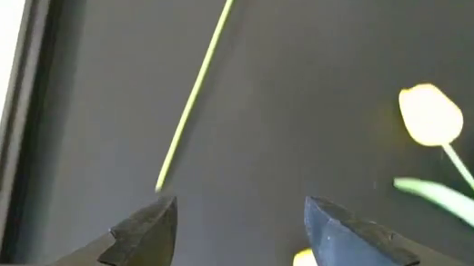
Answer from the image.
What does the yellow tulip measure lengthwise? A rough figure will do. 50 millimeters
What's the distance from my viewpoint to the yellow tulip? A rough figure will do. 217 millimeters
